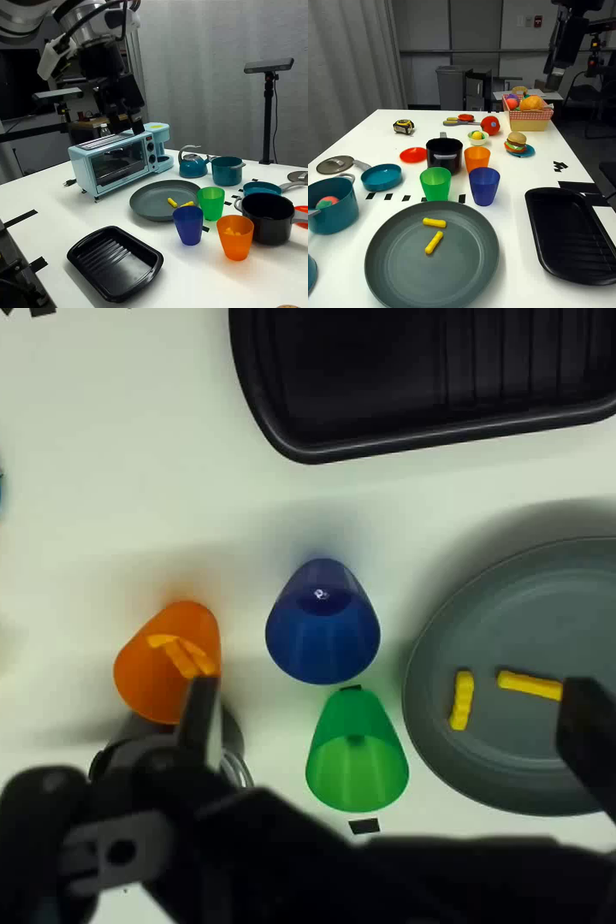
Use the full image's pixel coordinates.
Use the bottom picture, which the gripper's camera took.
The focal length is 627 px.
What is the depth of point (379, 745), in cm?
49.1
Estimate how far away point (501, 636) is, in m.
0.497
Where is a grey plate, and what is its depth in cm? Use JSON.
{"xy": [578, 597], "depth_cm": 47.6}
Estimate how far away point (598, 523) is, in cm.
45.4
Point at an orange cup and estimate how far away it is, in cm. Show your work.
Location: (143, 675)
Edge pixels: (130, 709), (212, 614)
Apparent size = sqrt((212 - 130)^2 + (709 - 614)^2) = 125 px
Real size ≈ 9.5 cm
Distance = focal length * real size / apparent size = 627 * 9.5 / 125 = 47.7 cm
